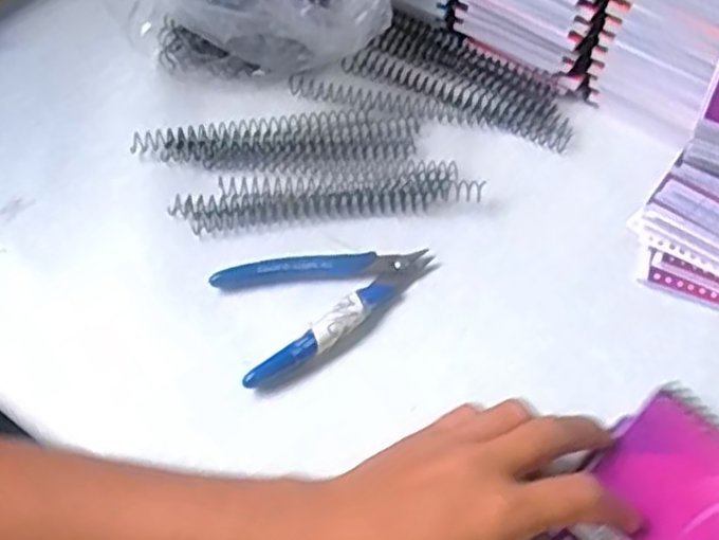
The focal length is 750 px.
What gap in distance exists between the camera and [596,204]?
460mm

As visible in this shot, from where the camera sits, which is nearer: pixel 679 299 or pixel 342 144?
pixel 679 299

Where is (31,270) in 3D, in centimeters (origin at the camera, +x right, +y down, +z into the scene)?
(-18.3, 0.0, 41.8)

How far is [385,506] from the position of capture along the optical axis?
0.989 feet

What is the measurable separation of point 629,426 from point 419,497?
0.128 meters

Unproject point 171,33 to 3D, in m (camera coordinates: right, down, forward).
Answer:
(-0.124, -0.156, 0.496)

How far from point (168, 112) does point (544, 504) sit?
33.1 cm

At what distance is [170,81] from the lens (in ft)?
1.619

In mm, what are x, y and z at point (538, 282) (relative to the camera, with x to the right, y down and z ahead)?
(102, 7, 429)

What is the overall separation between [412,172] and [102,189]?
0.187m

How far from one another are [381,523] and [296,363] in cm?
11.0

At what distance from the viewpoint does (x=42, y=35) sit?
0.524 metres

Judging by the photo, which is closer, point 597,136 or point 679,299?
point 679,299

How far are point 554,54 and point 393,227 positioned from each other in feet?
0.533

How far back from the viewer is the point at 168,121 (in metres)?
0.479

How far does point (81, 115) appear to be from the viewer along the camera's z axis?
1.571 feet

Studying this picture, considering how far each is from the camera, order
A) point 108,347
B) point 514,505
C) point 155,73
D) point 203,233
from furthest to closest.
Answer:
point 155,73
point 203,233
point 108,347
point 514,505

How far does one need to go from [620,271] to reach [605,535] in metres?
0.154

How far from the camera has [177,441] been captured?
36.3 centimetres

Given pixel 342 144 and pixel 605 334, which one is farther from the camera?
pixel 342 144

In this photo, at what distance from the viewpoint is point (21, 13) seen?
1.755ft

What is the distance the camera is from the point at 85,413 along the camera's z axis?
14.75 inches

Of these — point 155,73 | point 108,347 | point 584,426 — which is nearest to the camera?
point 584,426
